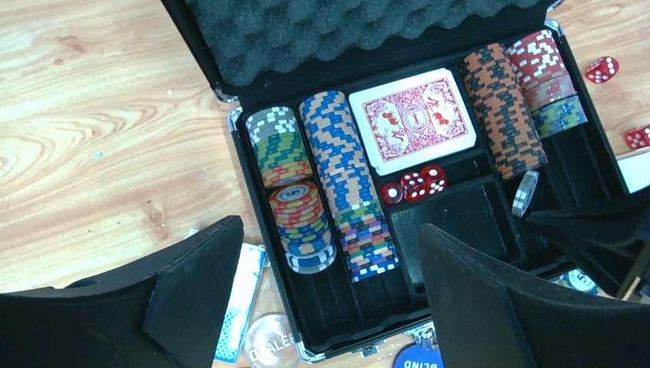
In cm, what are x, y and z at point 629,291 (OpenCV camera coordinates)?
(18.6, 6.5, 20.4)

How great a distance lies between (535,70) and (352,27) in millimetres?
157

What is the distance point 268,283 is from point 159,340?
0.209m

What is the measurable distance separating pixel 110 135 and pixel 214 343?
0.253 meters

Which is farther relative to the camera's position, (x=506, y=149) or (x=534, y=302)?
(x=506, y=149)

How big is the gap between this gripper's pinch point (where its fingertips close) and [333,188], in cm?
10.5

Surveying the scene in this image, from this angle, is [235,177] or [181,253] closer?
[181,253]

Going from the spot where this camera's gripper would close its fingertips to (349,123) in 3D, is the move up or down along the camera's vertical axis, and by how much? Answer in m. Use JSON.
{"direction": "up", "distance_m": 0.069}

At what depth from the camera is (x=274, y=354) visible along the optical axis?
27.4cm

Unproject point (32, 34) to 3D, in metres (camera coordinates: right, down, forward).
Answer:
(-0.270, -0.138, 0.296)

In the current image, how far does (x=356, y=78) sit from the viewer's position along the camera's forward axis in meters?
0.270

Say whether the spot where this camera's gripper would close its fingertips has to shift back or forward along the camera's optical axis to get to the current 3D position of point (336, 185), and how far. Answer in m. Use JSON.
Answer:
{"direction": "forward", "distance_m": 0.101}

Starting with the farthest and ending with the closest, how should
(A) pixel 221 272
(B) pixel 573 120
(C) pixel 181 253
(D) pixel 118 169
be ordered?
(D) pixel 118 169 > (B) pixel 573 120 > (A) pixel 221 272 > (C) pixel 181 253

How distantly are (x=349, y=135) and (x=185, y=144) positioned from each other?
149mm

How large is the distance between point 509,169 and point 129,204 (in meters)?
0.321

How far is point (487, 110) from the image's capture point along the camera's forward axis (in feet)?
0.884

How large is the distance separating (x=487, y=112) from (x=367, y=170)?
0.367 ft

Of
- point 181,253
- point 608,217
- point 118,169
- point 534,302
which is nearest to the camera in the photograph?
point 534,302

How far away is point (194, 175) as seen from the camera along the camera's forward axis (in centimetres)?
29.0

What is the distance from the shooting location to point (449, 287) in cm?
11.0

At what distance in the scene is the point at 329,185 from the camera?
0.832ft

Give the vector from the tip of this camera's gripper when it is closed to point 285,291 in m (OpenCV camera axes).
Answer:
(-0.033, 0.060, 0.099)

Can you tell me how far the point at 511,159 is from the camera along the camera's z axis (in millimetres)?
263

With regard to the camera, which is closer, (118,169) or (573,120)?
(573,120)

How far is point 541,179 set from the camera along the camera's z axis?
0.294 metres

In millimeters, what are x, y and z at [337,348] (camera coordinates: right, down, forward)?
(5, 120, 246)

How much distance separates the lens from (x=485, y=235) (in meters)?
0.289
